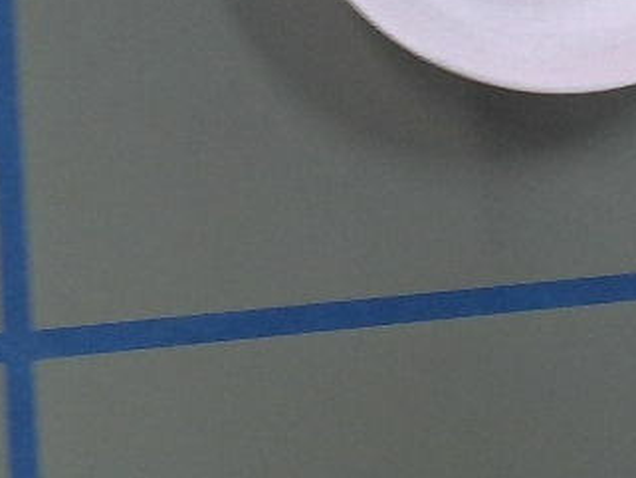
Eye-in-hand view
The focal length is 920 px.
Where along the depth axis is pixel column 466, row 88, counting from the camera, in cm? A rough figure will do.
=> roughly 33 cm
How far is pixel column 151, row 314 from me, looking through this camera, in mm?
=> roughly 317 mm
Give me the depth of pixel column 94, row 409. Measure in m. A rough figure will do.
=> roughly 0.31 m
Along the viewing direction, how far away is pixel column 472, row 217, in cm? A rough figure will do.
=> roughly 33 cm
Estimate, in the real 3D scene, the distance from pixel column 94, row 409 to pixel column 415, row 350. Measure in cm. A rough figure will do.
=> roughly 11 cm
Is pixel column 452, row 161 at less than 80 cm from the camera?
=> yes
